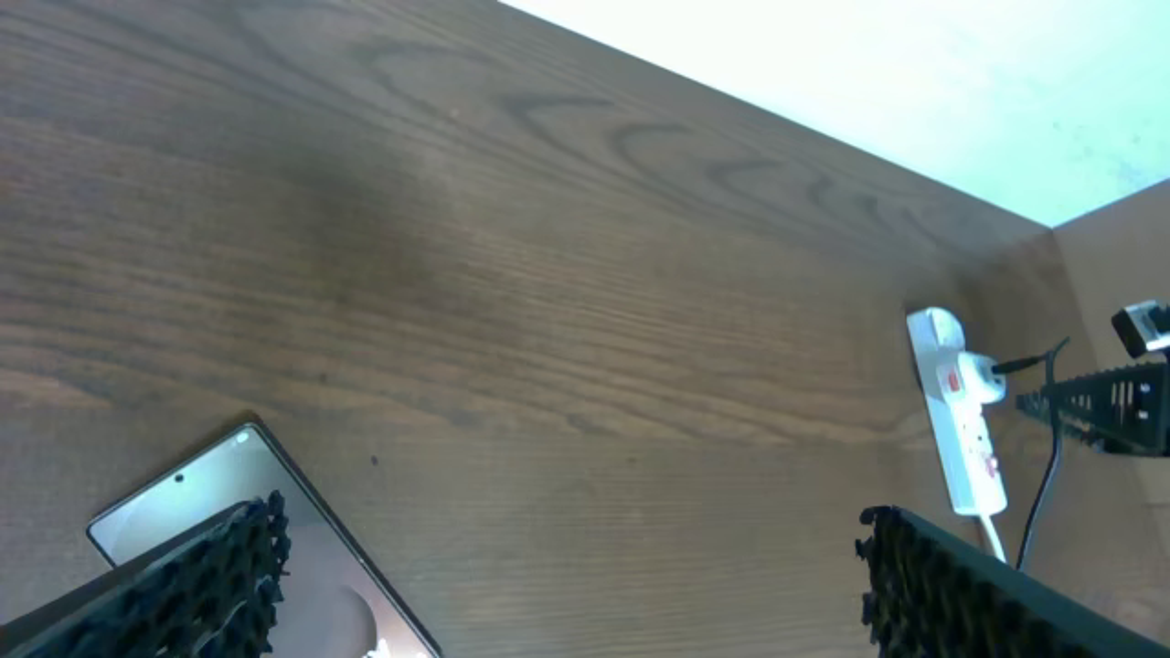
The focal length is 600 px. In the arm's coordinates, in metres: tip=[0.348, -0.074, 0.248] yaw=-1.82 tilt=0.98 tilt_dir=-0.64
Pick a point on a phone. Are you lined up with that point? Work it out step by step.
Phone: at (342, 613)
Spot straight below the gripper: (339, 570)
Error right in the image ~ 0.005 m
Error up in the image ~ -0.019 m
Image right, in the arm's axes = (cos(yaw), sin(yaw)) = (cos(-1.82), sin(-1.82)) = (-0.247, -0.969)
Image up, in the arm's axes = (-sin(yaw), cos(yaw)) = (0.969, -0.247)
Move = error right * image right + error up * image up = 0.005 * (-0.247, -0.969) + (-0.019) * (0.969, -0.247) = (-0.020, 0.000) m
New position = tip + move = (0.348, -0.074) + (-0.020, 0.000) = (0.328, -0.074) m
Distance to move = sqrt((-0.020)**2 + 0.000**2) = 0.02000 m
Lined up (within 0.02 m)? 0.02000 >= 0.02, so no
